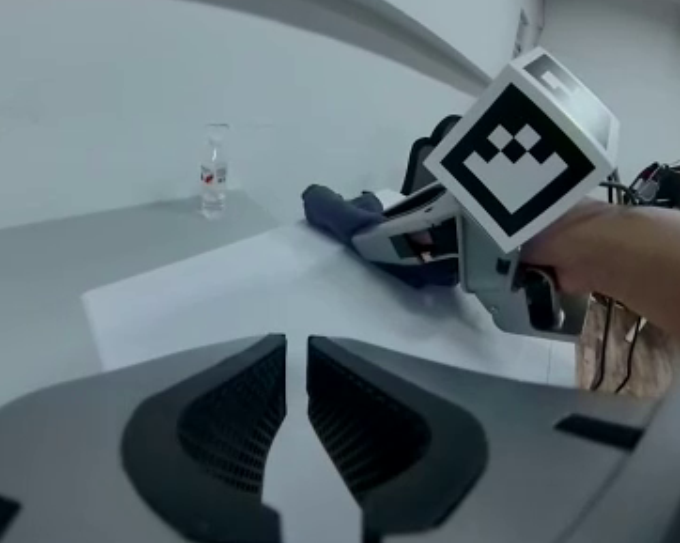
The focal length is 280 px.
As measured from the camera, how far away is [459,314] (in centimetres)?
22.7

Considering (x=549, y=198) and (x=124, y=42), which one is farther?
(x=124, y=42)

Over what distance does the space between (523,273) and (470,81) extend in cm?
228.3

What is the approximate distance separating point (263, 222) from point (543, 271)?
72.1 cm

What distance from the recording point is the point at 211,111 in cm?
66.1

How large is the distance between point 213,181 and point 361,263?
0.568 m

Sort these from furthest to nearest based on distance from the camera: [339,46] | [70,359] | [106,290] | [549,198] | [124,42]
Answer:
1. [339,46]
2. [124,42]
3. [70,359]
4. [106,290]
5. [549,198]

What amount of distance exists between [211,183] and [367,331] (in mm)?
632

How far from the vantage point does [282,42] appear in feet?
2.218

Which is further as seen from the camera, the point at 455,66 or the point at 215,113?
the point at 455,66

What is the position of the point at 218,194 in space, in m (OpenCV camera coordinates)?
(-0.324, -0.200, 0.692)

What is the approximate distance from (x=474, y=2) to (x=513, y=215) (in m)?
1.863

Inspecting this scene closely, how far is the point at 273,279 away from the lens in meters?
0.207

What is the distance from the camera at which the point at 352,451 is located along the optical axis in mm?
93

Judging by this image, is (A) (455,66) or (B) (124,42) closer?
(B) (124,42)

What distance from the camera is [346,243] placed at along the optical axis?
260 millimetres

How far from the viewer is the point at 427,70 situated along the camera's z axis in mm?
1296

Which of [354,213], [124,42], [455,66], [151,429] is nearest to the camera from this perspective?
[151,429]

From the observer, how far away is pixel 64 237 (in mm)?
478

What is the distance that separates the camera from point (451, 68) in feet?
4.834

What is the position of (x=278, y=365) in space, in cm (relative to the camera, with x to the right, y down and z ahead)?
(-2.2, 3.6, 10.7)

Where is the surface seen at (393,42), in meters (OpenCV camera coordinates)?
(0.280, -0.999, 1.006)

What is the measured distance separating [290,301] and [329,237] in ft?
0.315
